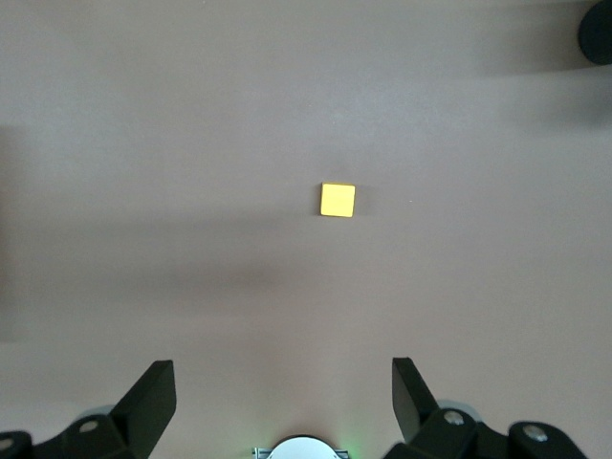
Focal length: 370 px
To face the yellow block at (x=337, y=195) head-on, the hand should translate 6.0 centimeters to the right and 6.6 centimeters up.
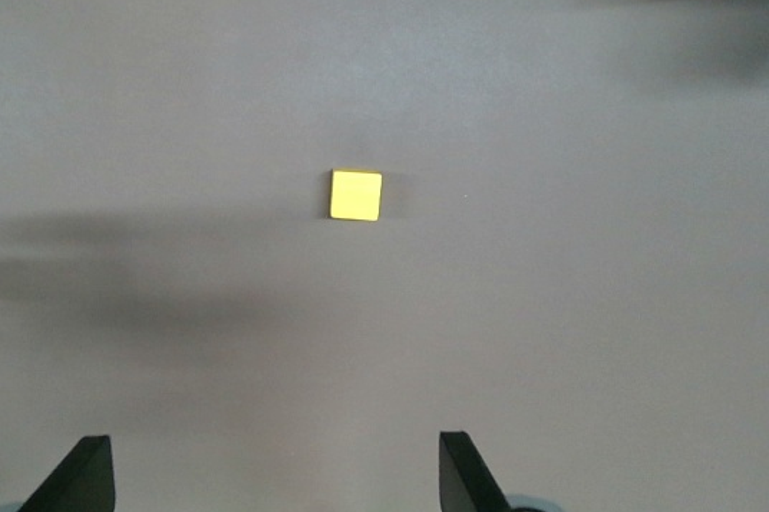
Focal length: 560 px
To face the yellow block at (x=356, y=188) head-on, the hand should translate 5.9 centimeters to the right and 6.6 centimeters up.
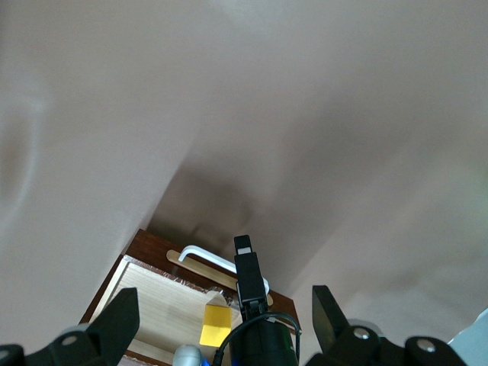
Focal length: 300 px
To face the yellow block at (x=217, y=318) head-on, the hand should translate 3.7 centimeters to the left and 22.3 centimeters down.
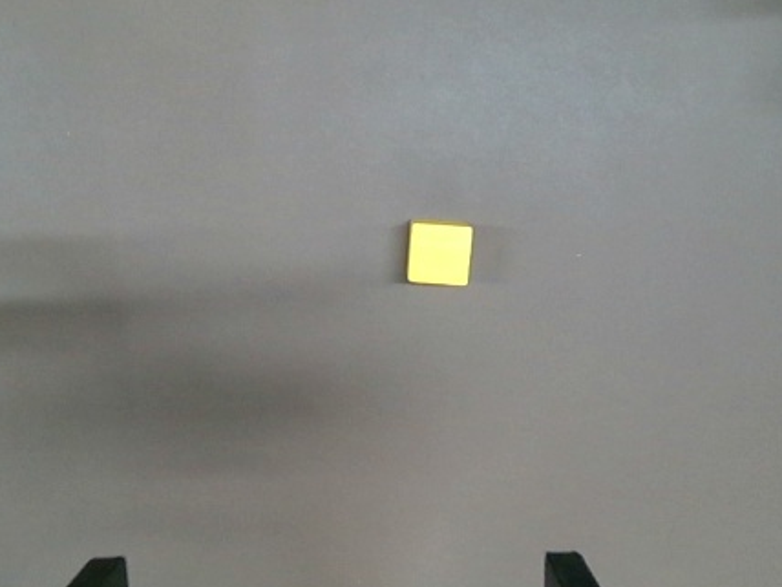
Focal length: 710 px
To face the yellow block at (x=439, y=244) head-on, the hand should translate 6.0 centimeters to the right and 6.5 centimeters up.
